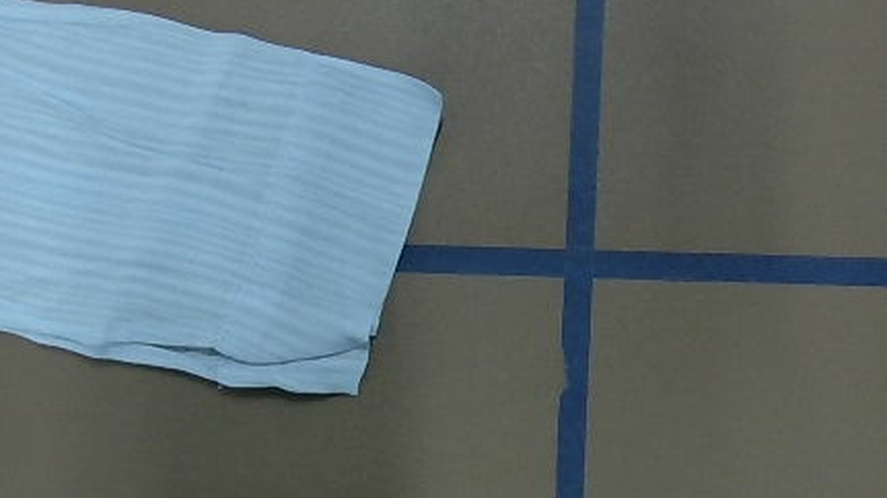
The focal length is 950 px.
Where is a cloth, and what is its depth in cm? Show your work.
Location: (132, 188)
Edge pixels: (54, 344), (127, 12)
Size in pixels = √((127 − 54)² + (344 − 12)²) = 340 px
Physical size ≈ 12.1 cm
Depth = focal length × physical size ÷ size in pixels = 950 × 12.1 ÷ 340 = 33.8 cm
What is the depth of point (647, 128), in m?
0.334
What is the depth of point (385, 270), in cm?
33.4
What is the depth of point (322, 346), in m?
0.333
